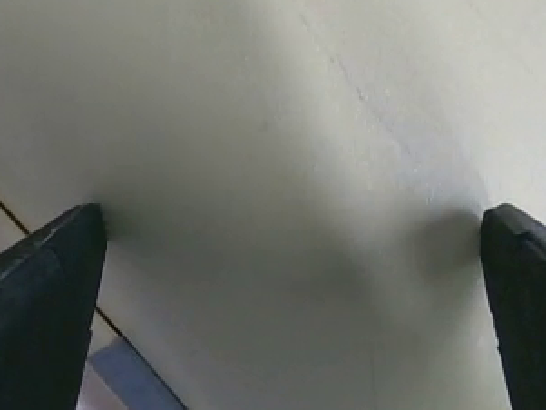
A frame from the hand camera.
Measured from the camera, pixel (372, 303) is 0.148 m away.
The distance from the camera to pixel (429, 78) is 0.147 m.
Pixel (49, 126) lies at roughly 0.148 m from the camera.
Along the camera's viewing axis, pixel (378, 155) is 0.143 m out.
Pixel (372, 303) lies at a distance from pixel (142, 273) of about 0.050 m.
